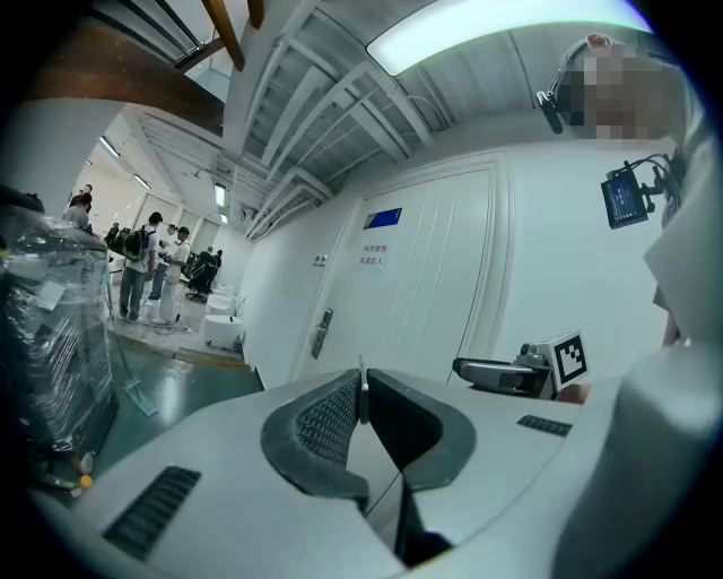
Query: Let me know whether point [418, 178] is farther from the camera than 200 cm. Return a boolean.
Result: false
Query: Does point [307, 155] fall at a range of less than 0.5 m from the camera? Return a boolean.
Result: false
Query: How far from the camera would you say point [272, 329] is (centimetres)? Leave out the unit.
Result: 174.5
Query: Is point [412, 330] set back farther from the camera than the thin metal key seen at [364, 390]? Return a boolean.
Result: true
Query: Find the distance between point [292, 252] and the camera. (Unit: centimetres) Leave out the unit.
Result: 207.6
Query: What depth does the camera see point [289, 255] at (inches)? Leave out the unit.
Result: 83.5
